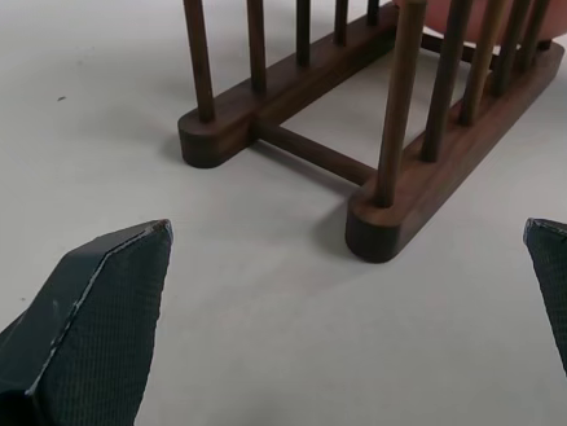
> Estimate depth: point (193, 156). (in centimetres)
23.4 cm.
> Estimate depth: point (172, 171). (in centimetres)
23.4 cm.
> Estimate depth: point (268, 408). (in centimetres)
14.7 cm.
